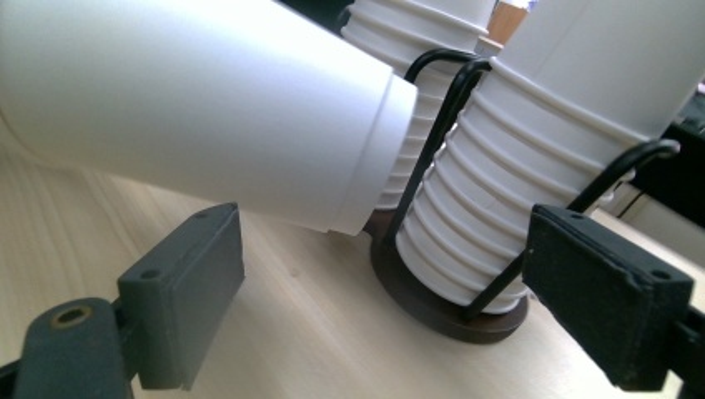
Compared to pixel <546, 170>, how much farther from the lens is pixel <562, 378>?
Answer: Looks like 4.6 centimetres.
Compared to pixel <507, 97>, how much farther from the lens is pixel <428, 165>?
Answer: Looks like 4.0 centimetres.
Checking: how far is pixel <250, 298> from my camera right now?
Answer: The depth is 17.8 centimetres.
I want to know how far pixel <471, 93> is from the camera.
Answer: Around 18.5 centimetres.
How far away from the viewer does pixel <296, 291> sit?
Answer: That's 19.1 centimetres.
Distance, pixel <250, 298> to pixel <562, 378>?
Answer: Estimated: 17.9 centimetres.
